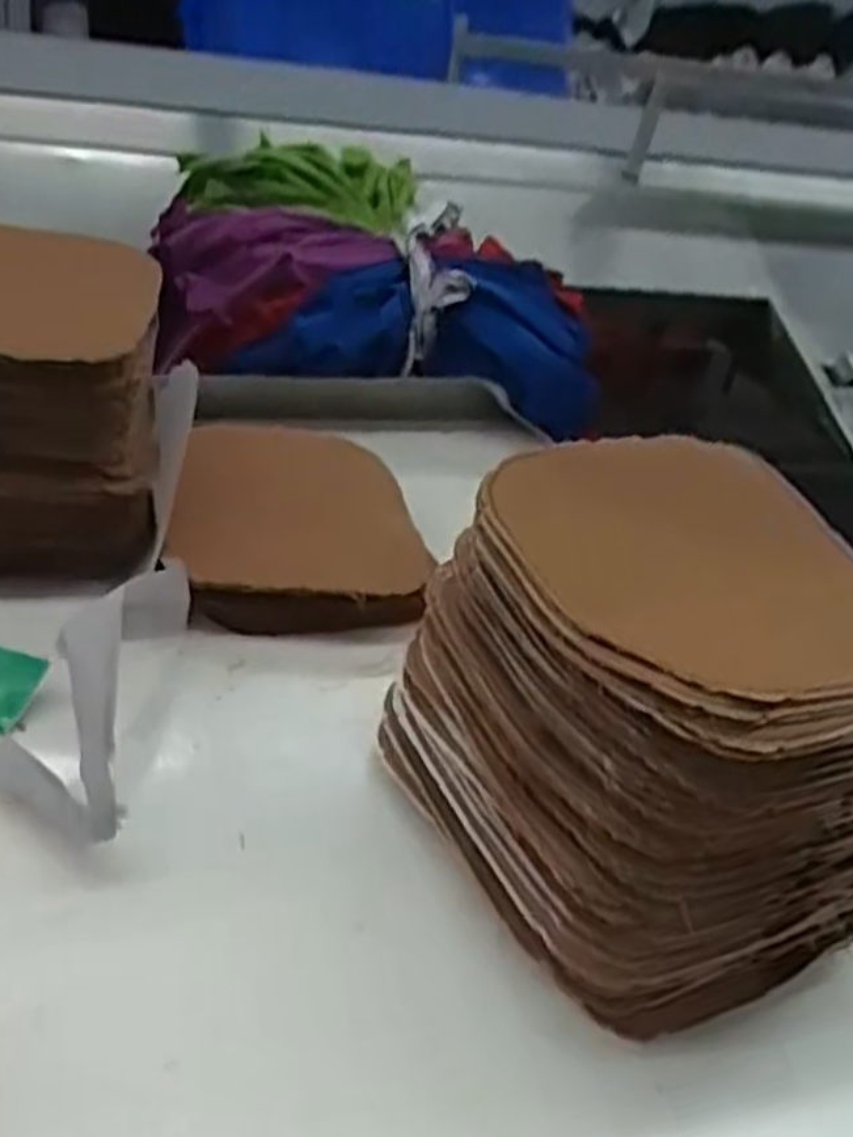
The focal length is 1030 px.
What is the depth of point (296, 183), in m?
0.635
